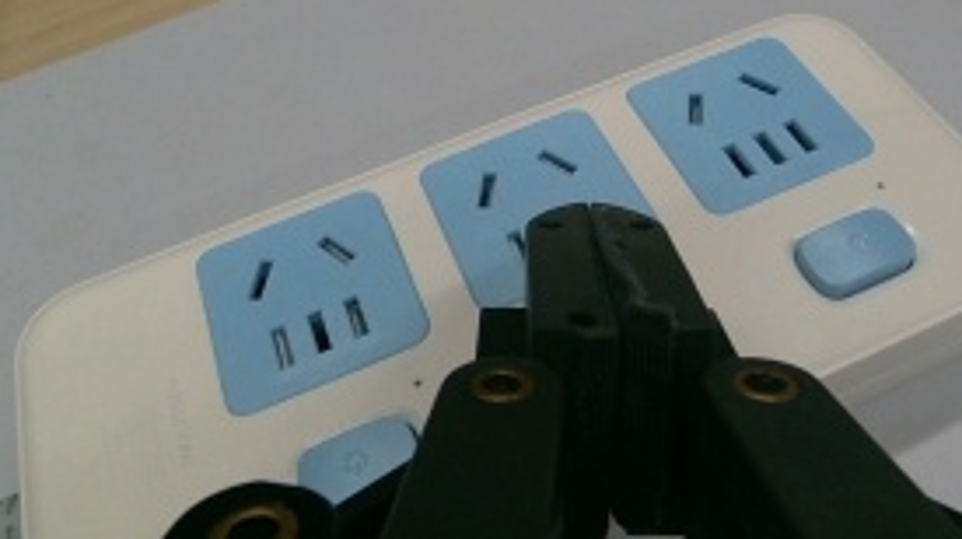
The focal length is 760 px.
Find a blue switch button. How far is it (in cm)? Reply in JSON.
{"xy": [858, 253], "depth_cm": 12.0}
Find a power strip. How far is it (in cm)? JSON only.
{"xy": [243, 358], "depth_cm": 12.2}
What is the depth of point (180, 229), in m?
0.17
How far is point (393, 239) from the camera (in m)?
0.13
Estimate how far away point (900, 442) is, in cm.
13.4
